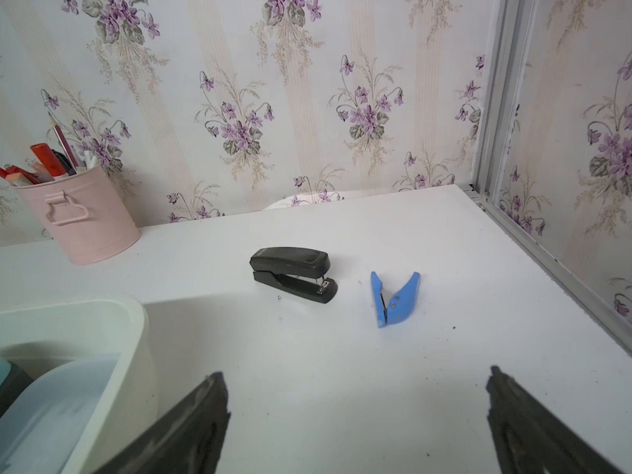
Counting only the direction the gripper points, the blue clip is ahead of the jaw tips by 5 in.
Compared with the jaws, the blue clip is off to the right.
From the end effector fingertips to the black stapler it is 8 in.
